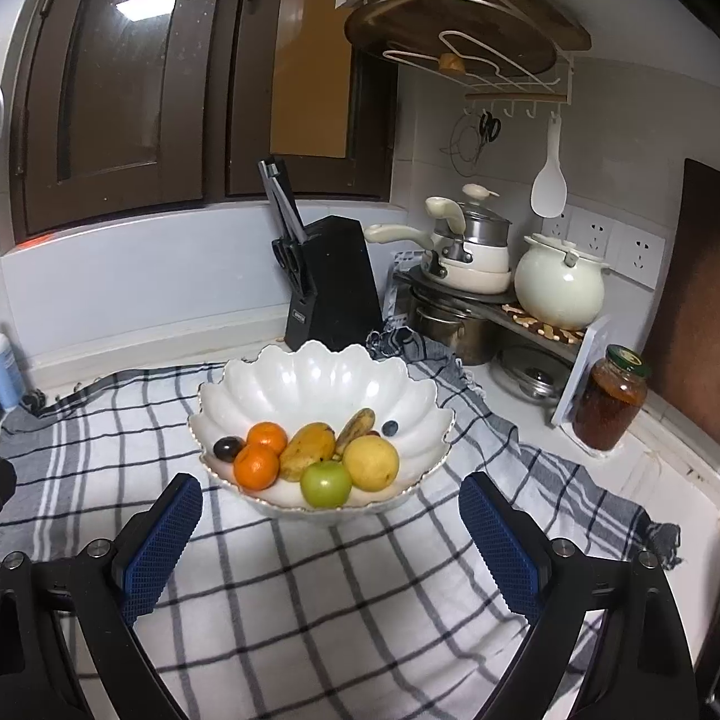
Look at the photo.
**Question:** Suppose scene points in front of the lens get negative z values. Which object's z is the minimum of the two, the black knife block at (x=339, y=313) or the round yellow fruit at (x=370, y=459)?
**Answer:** the black knife block

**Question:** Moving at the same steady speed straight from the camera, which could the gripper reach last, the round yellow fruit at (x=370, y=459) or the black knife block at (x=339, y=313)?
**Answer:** the black knife block

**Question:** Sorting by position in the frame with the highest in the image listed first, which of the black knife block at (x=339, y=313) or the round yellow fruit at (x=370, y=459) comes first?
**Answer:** the black knife block

